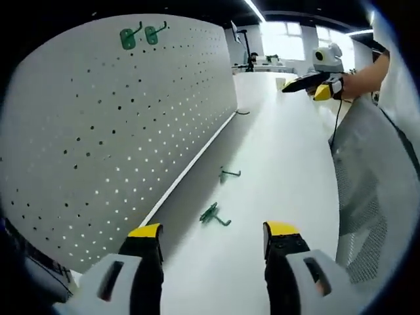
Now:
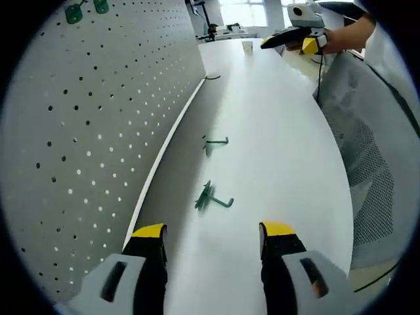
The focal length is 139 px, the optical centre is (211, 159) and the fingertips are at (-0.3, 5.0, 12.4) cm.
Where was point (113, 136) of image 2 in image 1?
[139, 159]
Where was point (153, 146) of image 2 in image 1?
[173, 172]
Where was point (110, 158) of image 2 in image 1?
[134, 176]
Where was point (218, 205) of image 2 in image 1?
[218, 223]
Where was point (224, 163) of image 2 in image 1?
[233, 192]
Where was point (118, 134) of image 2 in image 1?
[144, 158]
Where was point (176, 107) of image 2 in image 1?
[204, 138]
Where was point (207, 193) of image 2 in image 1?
[212, 212]
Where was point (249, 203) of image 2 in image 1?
[245, 226]
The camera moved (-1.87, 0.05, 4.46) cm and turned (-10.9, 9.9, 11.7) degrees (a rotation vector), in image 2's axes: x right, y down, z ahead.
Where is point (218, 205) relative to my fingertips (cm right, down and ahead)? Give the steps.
Same point in image 1: (218, 223)
Lens distortion: too large to triangulate
Depth ≈ 18.6 cm
Right of the camera = (x - centre x) × depth / focal length = (218 - 211) × 18.6 / 139 = 0.9 cm
Down from the camera = (y - centre y) × depth / focal length = (205 - 159) × 18.6 / 139 = 6.2 cm
Offset = (right, down, depth) - fingertips = (0.9, 6.2, 18.6) - (-0.3, 5.0, 12.4) = (1.2, 1.2, 6.2) cm
Would closing now pinch that exact spot? no
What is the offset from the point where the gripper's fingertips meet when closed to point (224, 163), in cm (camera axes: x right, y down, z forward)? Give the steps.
Same point in image 1: (233, 192)
Lens distortion: small
With the camera's turn undone = (233, 192) rotated by (10.9, -9.9, -11.7) degrees = (212, 162)
Shift in x = 212 - 224 = -12 px
Pixels from centre = 212 - 211 = 1 px
Depth = (focal length × move right - pixels from centre × move ahead) / shift = (139 × (-1.87) - 1 × 4.46) / (-12) = (-259.93 - 4.46) / (-12) = -264.39 / (-12) = 22.0 cm
Right of the camera = (x - centre x) × depth / focal length = (224 - 211) × 22.0 / 139 = 2.1 cm
Down from the camera = (y - centre y) × depth / focal length = (163 - 159) × 22.0 / 139 = 0.6 cm
Offset = (right, down, depth) - fingertips = (2.1, 0.6, 22.0) - (-0.3, 5.0, 12.4) = (2.4, -4.4, 9.6) cm
Would closing now pinch that exact spot? no
